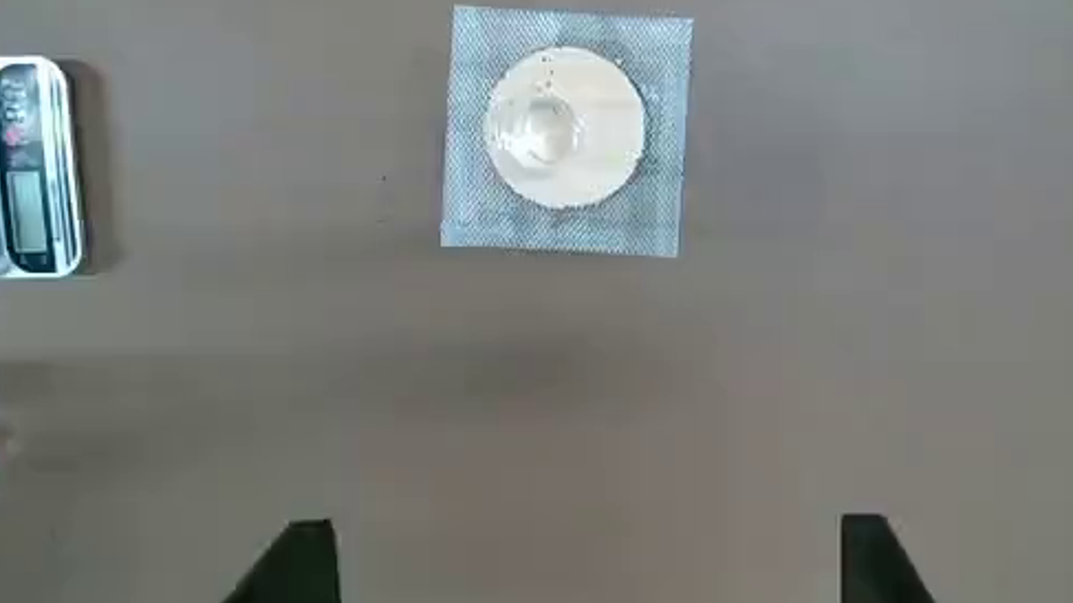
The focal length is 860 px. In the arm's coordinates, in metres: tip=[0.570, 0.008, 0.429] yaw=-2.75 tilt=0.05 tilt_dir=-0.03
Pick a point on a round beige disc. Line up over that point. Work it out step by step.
Round beige disc: at (565, 122)
Going straight down, the gripper lands at: (661, 244)
Gap right in the picture ≈ -0.045 m
Gap up in the picture ≈ 0.079 m
Picture right, in the arm's axes = (cos(yaw), sin(yaw)) = (cos(-2.75), sin(-2.75)) = (-0.924, -0.382)
Picture up, in the arm's axes = (-sin(yaw), cos(yaw)) = (0.382, -0.924)
Move = gap right * picture right + gap up * picture up = -0.045 * (-0.924, -0.382) + 0.079 * (0.382, -0.924) = (0.072, -0.056) m
Goal = tip + move = (0.570, 0.008) + (0.072, -0.056) = (0.642, -0.048) m
Distance to move = sqrt(0.072^2 + (-0.056)^2) = 0.091 m
Lined up already (within 0.02 m)? 0.091 >= 0.02, so no
